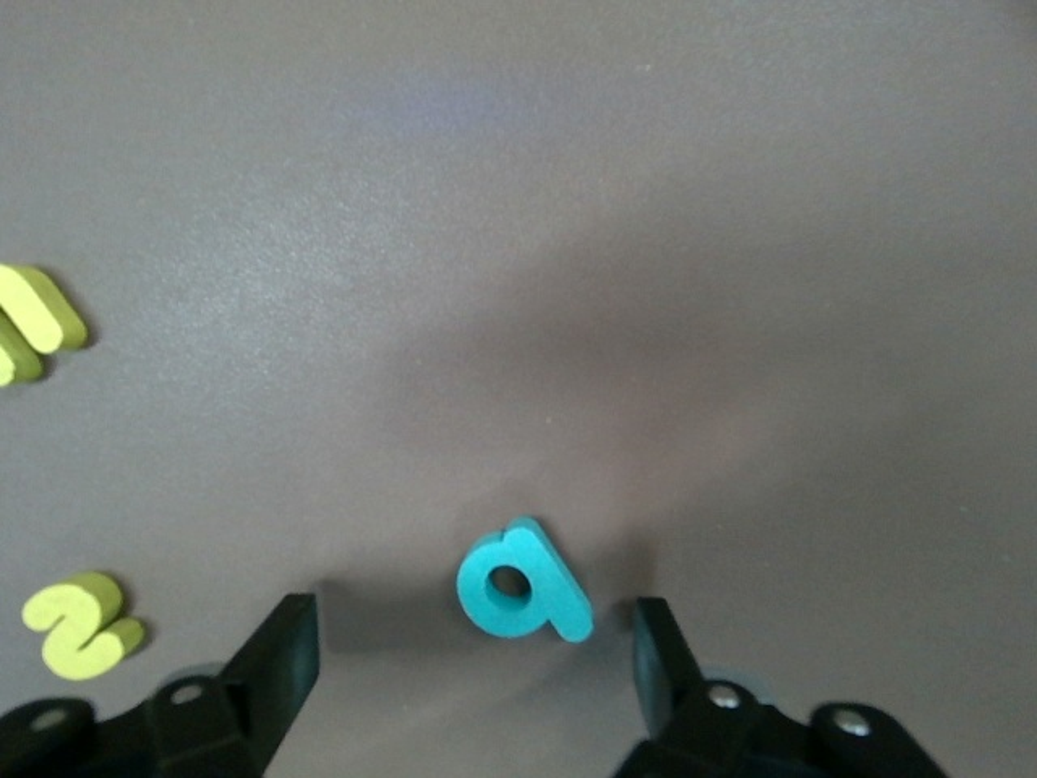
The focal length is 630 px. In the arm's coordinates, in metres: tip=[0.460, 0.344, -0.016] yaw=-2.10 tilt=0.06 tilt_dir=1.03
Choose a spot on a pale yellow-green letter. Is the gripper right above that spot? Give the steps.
Pale yellow-green letter: pixel (36, 316)
Where the gripper would land: (481, 619)
Error right in the image ≈ -0.097 m
Error up in the image ≈ 0.080 m
Image right, in the arm's axes = (cos(yaw), sin(yaw)) = (cos(-2.10), sin(-2.10)) = (-0.505, -0.863)
Image up, in the arm's axes = (-sin(yaw), cos(yaw)) = (0.863, -0.505)
Move = error right × image right + error up × image up = -0.097 × (-0.505, -0.863) + 0.080 × (0.863, -0.505) = (0.118, 0.043) m
New position = tip + move = (0.460, 0.344) + (0.118, 0.043) = (0.578, 0.387) m
Length of the move = √(0.118² + 0.043²) = 0.126 m
Lined up (within 0.02 m)? 0.126 ≥ 0.02, so no
